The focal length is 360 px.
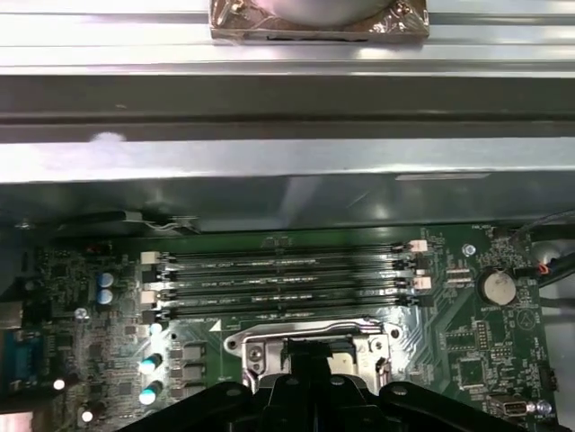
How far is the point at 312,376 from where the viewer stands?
118mm

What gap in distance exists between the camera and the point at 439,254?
0.727 ft

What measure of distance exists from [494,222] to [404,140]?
19.1cm

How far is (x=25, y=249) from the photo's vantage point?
173 millimetres

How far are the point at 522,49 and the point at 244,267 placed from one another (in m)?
0.163

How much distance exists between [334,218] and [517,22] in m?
0.110

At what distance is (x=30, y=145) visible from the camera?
0.061 meters

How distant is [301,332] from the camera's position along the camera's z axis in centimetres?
20.3

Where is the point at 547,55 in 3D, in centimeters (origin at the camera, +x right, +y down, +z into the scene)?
(9.5, -6.0, 12.8)

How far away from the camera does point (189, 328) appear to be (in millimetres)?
203

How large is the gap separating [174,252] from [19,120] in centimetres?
15.3

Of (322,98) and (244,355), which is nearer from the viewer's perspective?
(322,98)

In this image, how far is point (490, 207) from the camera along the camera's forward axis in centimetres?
18.0

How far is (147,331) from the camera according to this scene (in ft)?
0.654

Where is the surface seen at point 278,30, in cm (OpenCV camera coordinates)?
(-0.6, -13.3, 24.6)

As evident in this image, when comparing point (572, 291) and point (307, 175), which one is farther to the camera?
point (572, 291)

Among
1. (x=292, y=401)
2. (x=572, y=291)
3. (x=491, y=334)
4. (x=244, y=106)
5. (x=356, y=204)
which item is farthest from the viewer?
(x=572, y=291)

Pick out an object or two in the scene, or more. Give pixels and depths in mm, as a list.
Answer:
- memory-slot (282, 274): 210 mm
